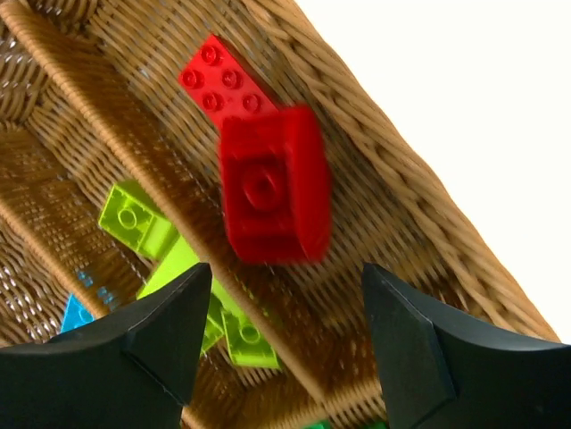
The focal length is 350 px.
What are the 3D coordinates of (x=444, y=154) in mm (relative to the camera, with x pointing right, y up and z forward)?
(80, 34, 182)

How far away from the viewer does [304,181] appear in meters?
0.149

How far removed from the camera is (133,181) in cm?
21.7

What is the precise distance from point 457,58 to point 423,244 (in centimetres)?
9.5

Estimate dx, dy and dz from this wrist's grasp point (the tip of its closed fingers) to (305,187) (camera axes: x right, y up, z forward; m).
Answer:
(0.009, 0.035, 0.000)

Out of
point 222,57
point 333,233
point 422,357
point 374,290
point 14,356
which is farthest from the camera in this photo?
point 333,233

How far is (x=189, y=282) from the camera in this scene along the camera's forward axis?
0.118m

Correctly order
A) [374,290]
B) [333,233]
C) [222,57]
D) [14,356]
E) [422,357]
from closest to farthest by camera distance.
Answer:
[14,356] < [422,357] < [374,290] < [222,57] < [333,233]

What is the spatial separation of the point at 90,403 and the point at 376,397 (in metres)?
0.138

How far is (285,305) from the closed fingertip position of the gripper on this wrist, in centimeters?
5.8

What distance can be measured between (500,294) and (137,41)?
0.749 ft

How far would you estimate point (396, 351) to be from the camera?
103 mm

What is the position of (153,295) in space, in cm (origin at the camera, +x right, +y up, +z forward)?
(-4.2, -2.3, 10.6)

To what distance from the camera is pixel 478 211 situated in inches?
7.28

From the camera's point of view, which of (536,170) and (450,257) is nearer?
(450,257)

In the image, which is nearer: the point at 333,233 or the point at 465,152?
the point at 465,152

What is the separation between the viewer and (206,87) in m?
0.178

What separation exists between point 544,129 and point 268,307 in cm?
16.3

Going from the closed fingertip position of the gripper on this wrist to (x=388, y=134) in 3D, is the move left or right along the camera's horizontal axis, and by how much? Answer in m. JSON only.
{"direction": "right", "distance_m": 0.039}

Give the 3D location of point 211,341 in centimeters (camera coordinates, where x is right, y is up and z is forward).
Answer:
(-5.0, -7.7, 21.9)

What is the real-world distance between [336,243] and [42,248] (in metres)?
0.171

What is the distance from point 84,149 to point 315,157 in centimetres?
17.1

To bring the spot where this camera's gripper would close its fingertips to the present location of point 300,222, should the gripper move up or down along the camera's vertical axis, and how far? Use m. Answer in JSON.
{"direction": "up", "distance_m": 0.020}

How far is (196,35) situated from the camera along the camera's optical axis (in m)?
0.194

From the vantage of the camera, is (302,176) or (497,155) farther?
(497,155)

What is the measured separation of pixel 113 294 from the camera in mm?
218

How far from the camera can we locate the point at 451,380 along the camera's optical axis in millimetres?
68
